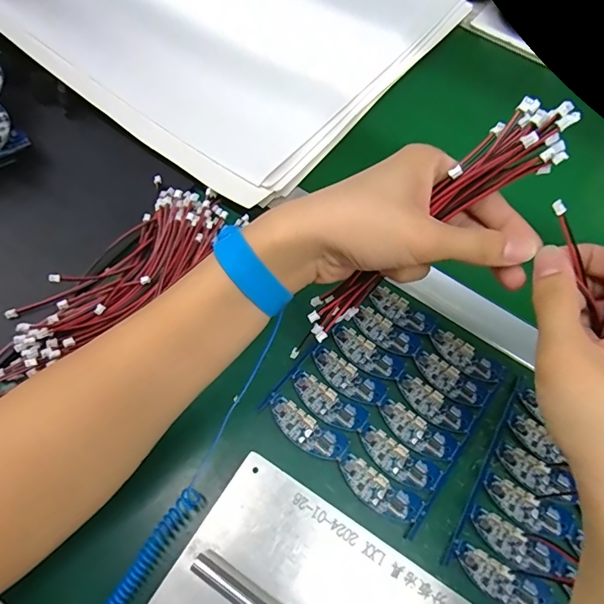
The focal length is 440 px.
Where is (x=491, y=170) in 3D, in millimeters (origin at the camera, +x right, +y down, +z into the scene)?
(105, -73, 242)

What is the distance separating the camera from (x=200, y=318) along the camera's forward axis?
231 millimetres

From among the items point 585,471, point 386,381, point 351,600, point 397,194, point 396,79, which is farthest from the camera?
point 396,79

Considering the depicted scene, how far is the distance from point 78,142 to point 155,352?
1.044ft

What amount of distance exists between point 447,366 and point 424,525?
120 mm

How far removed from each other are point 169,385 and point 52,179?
0.304 metres

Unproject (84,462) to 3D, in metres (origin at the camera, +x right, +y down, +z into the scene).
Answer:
(-0.118, 0.087, 0.237)

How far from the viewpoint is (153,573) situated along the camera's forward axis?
0.938ft

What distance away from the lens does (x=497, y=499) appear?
0.313m

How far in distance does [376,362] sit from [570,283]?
6.49 inches

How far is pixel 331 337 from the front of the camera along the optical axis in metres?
0.363

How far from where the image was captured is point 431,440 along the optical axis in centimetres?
32.9

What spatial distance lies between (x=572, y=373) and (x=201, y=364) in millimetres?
186

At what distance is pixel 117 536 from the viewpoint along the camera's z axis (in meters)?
0.302

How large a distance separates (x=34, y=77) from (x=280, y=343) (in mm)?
372

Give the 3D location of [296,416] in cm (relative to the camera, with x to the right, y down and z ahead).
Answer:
(-0.4, 8.6, 32.8)

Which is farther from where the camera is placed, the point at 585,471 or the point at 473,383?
the point at 473,383

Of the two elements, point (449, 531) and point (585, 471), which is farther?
point (449, 531)

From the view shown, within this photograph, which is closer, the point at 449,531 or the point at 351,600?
the point at 351,600

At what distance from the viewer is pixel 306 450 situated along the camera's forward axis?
0.319m

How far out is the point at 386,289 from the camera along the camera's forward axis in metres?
0.382

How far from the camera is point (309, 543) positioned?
0.947 ft

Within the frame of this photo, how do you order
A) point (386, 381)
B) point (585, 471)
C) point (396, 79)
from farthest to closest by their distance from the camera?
point (396, 79)
point (386, 381)
point (585, 471)
